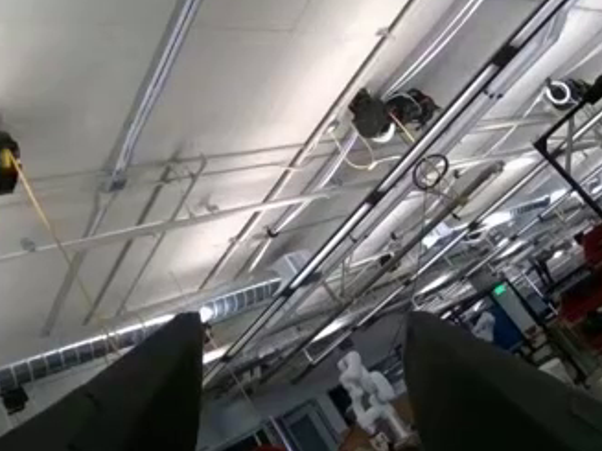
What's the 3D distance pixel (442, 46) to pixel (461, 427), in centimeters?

339.1 centimeters

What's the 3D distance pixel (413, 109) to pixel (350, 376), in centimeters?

162.2 centimeters

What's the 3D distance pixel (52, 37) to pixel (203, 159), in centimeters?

122.8 centimeters

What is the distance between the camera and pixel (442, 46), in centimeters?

325.1 centimeters

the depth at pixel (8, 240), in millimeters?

2811 millimeters

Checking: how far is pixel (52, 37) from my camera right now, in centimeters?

197.6 centimeters

